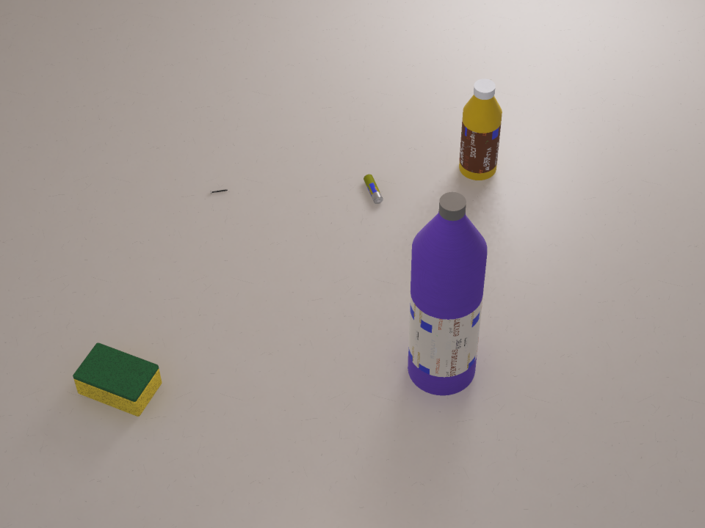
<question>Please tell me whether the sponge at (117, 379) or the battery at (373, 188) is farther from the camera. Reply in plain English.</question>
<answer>Farther: the battery</answer>
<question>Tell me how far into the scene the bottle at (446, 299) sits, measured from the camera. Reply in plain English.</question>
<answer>The camera is 1.47 meters from the bottle at (446, 299).</answer>
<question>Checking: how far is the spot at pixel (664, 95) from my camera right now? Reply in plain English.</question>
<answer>Roughly 2.00 meters from the viewpoint.</answer>
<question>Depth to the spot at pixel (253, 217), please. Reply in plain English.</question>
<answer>Depth: 1.83 meters.</answer>
